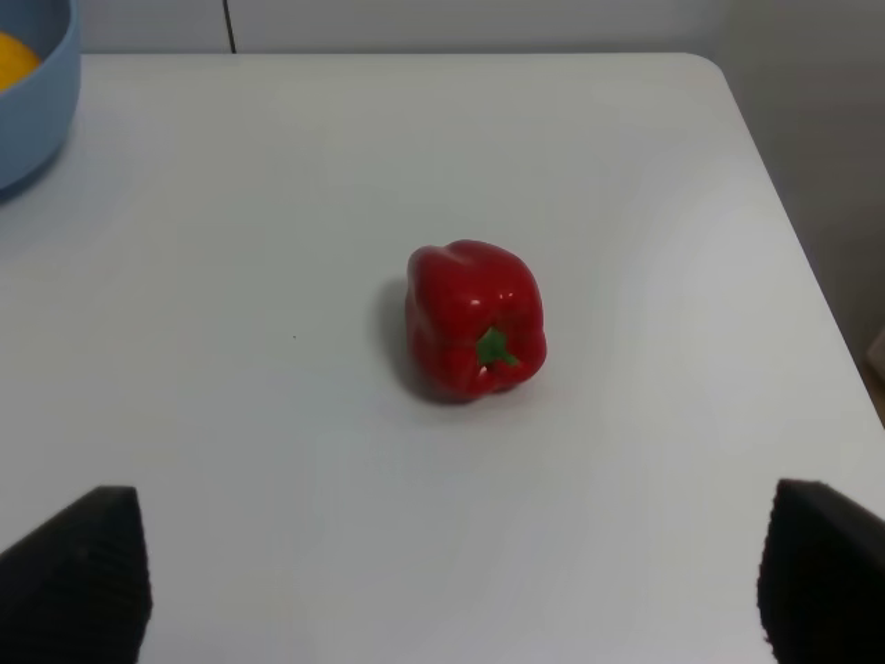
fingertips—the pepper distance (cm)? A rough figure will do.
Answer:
Something like 31 cm.
